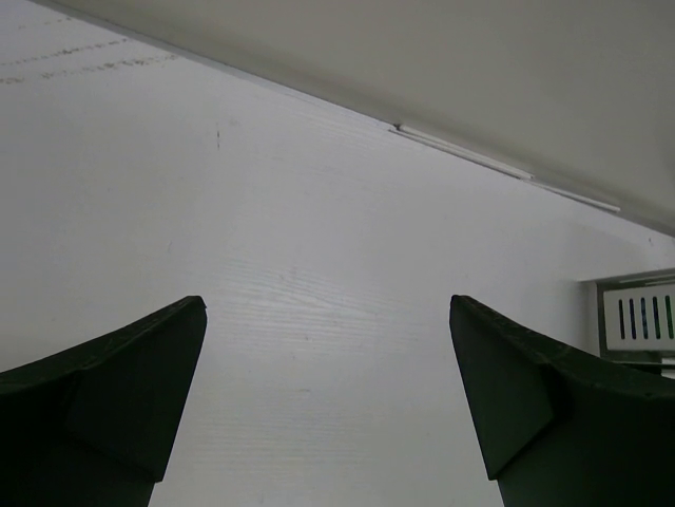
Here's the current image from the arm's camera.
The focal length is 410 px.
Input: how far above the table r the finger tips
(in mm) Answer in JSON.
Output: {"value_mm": 206}
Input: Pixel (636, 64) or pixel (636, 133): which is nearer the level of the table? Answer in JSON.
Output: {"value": "pixel (636, 133)"}
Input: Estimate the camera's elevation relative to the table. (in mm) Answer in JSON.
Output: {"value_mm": 342}
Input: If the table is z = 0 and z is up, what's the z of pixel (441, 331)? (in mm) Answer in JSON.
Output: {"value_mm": 0}
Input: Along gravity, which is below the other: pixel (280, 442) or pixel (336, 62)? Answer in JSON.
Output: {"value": "pixel (280, 442)"}
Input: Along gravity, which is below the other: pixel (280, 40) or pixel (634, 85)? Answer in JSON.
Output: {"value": "pixel (280, 40)"}
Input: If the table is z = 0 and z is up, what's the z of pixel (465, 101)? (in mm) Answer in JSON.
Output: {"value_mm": 47}
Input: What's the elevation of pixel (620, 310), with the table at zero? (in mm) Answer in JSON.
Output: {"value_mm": 45}
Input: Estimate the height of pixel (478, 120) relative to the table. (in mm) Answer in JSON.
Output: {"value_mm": 32}
